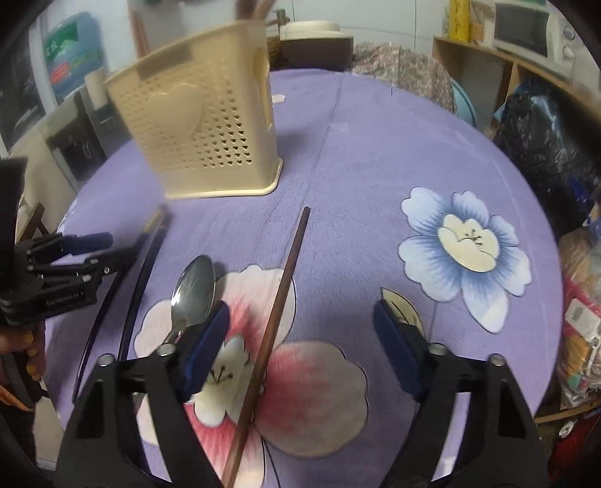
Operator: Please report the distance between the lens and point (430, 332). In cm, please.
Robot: 12.3 cm
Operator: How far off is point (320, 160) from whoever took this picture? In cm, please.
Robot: 24.0 cm
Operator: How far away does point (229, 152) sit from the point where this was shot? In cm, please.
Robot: 17.8 cm
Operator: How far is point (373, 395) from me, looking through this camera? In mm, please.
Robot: 105 mm
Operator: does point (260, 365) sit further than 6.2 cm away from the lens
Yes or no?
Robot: yes
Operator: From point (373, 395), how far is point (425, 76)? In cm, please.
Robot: 84.6 cm
